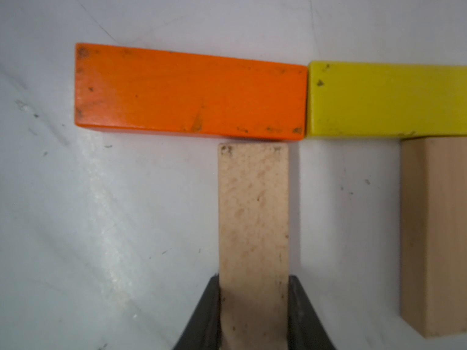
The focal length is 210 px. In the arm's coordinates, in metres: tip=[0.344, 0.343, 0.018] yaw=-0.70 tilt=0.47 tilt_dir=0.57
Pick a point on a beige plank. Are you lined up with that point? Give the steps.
Beige plank: at (253, 214)
Going straight down, the gripper lands at: (253, 290)
Offset right in the picture ≈ -0.002 m
Offset up in the picture ≈ 0.035 m
Picture right, in the arm's axes = (cos(yaw), sin(yaw)) = (cos(-0.70), sin(-0.70)) = (0.765, -0.644)
Picture up, in the arm's axes = (-sin(yaw), cos(yaw)) = (0.644, 0.765)
Move = offset right · picture right + offset up · picture up = -0.002 · (0.765, -0.644) + 0.035 · (0.644, 0.765) = (0.021, 0.028) m
Goal = tip + move = (0.344, 0.343) + (0.021, 0.028) = (0.365, 0.371) m
Distance to move = √(0.021² + 0.028²) = 0.035 m
Lined up (within 0.02 m)? 0.035 ≥ 0.02, so no
